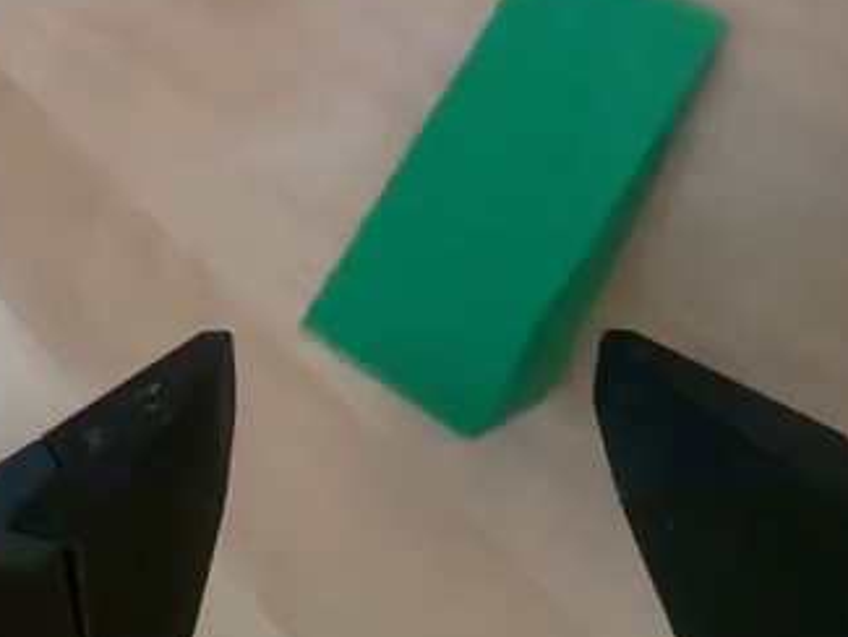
1. Determine whether the green block is positioned to the right of the gripper in the frame. Return a boolean.
True
